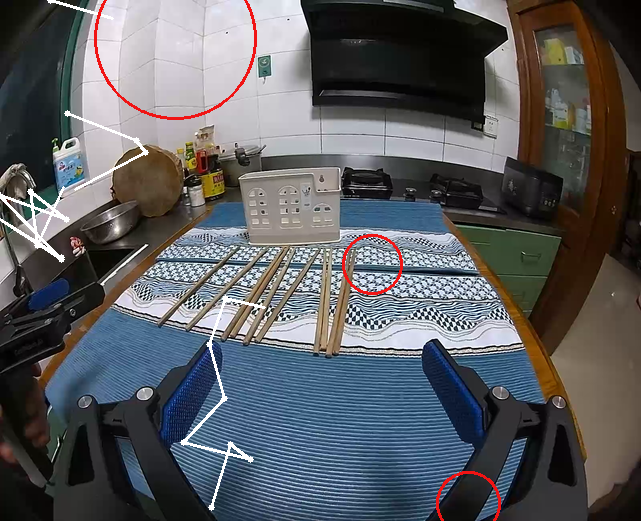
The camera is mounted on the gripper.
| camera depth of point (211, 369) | 4in |
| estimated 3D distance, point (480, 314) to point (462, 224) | 23in |
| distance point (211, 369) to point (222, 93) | 58in |
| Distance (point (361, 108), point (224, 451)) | 53in |
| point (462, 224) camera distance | 30in |
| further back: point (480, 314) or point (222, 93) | point (222, 93) |
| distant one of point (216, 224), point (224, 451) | point (216, 224) |
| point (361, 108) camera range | 40in |
